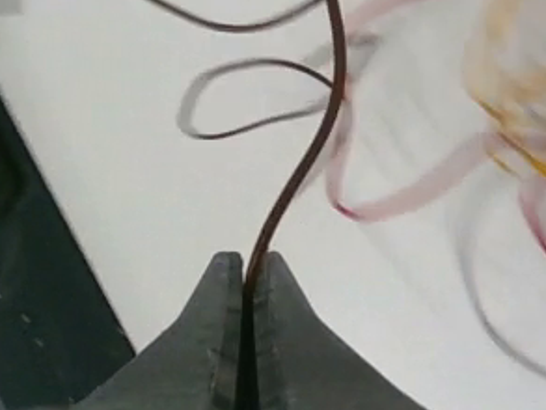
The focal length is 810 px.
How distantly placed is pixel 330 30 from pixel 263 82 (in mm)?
39

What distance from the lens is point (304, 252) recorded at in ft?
1.063

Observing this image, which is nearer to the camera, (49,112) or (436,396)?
(436,396)

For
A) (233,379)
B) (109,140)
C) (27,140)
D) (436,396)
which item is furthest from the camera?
(27,140)

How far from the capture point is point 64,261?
43.0 centimetres

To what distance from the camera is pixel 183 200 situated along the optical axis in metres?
0.364

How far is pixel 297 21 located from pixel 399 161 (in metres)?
0.068

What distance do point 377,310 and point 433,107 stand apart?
81mm

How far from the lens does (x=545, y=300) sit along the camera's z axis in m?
0.266

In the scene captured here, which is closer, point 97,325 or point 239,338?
point 239,338

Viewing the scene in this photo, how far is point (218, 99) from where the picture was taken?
340 mm

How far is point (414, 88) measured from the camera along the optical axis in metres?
0.282

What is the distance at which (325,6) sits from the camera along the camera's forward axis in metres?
0.299

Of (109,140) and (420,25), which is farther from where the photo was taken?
(109,140)

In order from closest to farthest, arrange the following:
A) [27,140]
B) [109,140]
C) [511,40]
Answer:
[511,40]
[109,140]
[27,140]

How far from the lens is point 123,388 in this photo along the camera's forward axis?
8.5cm

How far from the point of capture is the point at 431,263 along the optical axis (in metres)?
0.290

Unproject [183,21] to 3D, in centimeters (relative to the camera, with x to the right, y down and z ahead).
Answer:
(-3.9, -8.0, 34.6)

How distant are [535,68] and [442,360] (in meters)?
0.109

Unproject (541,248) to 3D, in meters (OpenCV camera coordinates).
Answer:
(0.087, 0.014, 0.264)

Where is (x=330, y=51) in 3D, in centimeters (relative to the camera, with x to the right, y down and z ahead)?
(2.1, -5.8, 30.0)

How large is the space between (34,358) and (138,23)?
0.210 metres

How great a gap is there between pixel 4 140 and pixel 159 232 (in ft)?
0.430
